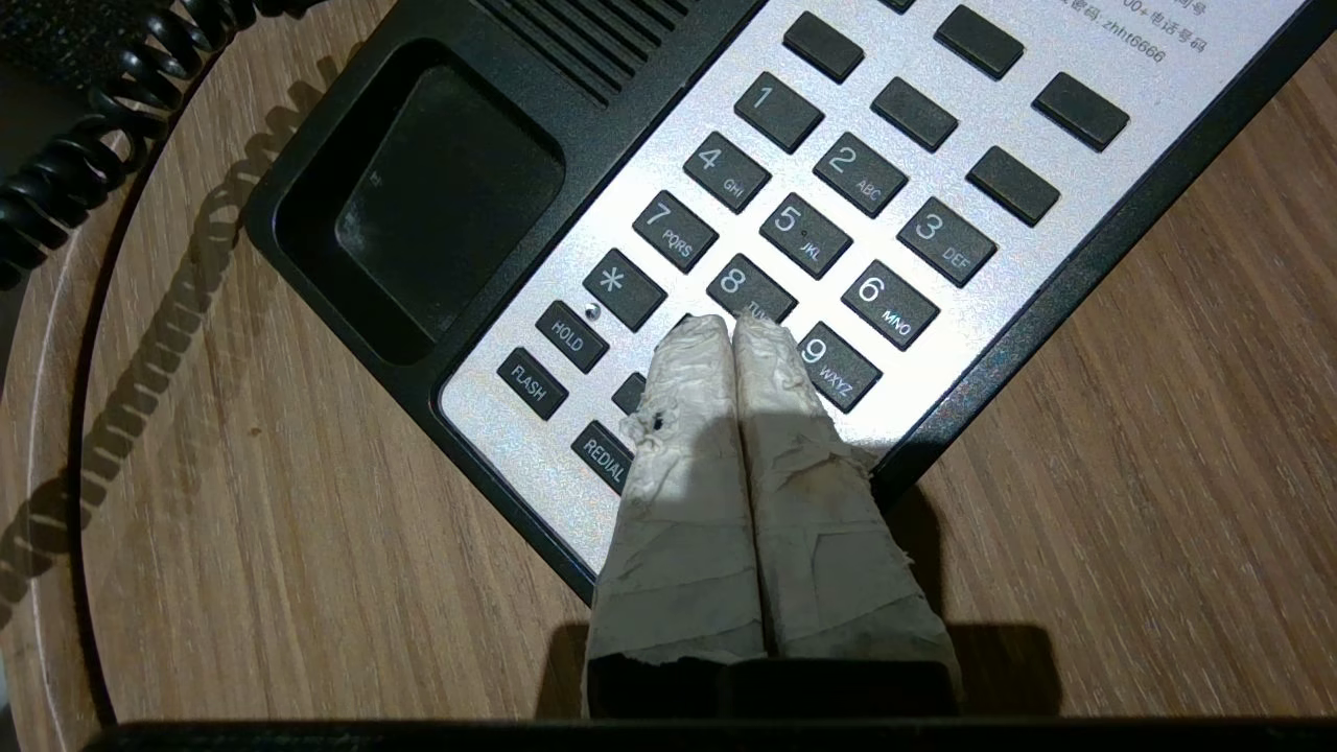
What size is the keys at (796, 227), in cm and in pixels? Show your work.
Real size ≈ 1.5 cm
Edge pixels: (775, 210), (835, 260)
Apparent size = √((835 − 775)² + (260 − 210)²) = 78 px
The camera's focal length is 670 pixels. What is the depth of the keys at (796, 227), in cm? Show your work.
Distance from the camera = focal length × real size / apparent size = 670 × 1.5 / 78 = 12.9 cm
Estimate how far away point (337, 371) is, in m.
0.181
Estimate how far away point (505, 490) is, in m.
0.138
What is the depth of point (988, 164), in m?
0.122
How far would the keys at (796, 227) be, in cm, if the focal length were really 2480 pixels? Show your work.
Distance from the camera = focal length × real size / apparent size = 2480 × 1.5 / 78 = 47.7 cm
